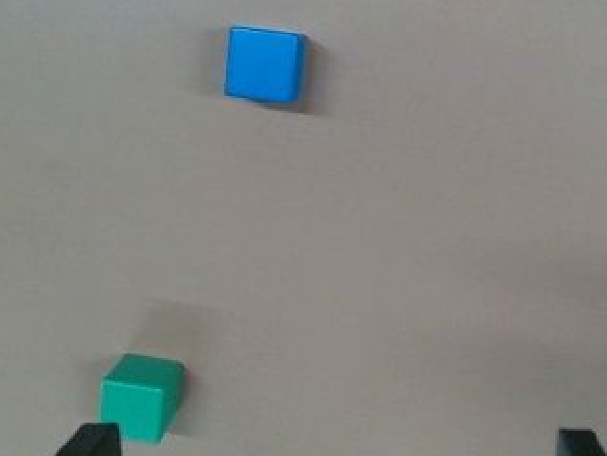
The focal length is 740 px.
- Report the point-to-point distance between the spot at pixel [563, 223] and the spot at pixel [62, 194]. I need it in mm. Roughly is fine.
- 405 mm
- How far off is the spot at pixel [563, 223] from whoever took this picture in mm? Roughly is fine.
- 576 mm
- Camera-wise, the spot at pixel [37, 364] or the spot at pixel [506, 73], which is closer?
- the spot at pixel [506, 73]
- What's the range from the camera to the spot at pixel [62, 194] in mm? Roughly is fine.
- 623 mm
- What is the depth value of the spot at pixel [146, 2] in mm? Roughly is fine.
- 574 mm
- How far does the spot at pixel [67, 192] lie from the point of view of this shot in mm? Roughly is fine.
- 622 mm
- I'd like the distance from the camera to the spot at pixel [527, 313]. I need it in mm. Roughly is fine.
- 600 mm
